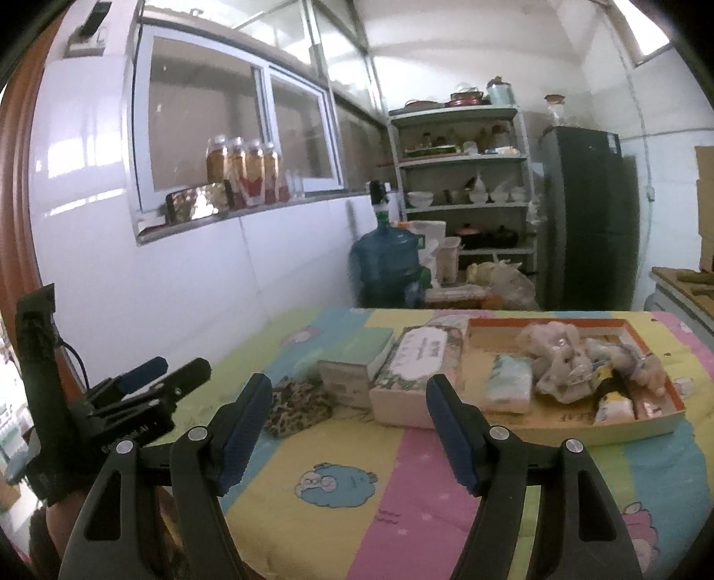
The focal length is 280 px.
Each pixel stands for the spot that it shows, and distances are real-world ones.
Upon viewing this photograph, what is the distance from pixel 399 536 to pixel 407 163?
205.3cm

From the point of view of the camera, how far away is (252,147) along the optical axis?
579 mm

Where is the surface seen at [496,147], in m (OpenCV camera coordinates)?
(1.143, -1.245, 1.685)

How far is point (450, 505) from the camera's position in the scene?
0.17 meters

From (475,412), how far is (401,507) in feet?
0.56

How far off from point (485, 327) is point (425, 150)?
177.6 cm

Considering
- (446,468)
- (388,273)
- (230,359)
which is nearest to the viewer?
(446,468)

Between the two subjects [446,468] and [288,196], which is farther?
[288,196]

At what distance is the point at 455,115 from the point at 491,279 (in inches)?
54.41

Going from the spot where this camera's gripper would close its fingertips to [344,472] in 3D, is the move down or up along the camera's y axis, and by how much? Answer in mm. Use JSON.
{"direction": "down", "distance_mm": 127}

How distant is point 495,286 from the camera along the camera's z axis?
1.06 m

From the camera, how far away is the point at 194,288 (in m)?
0.46

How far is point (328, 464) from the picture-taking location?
9.68 inches

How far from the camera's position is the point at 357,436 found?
0.909ft

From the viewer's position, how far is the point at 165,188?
0.46 m

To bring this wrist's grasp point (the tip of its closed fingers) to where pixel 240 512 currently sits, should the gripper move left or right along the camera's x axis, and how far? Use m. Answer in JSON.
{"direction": "left", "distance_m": 0.108}

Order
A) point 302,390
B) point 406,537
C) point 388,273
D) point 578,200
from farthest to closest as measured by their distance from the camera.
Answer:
point 578,200, point 388,273, point 302,390, point 406,537

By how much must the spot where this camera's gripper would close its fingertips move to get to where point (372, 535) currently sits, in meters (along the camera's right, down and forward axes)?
(0.016, 0.149, 0.035)

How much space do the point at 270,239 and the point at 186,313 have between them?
30.8 cm

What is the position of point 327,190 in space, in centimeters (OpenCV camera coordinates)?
(-10.7, -50.4, 113.4)

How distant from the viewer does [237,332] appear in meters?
0.56

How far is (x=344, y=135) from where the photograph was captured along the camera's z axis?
1381 mm

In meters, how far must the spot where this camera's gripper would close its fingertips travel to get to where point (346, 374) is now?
0.18

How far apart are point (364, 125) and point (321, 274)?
4.918 ft

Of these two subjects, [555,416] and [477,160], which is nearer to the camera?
[555,416]

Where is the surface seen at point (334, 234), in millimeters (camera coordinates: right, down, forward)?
(-62, -264, 998)

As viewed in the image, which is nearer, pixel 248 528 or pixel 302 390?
pixel 248 528
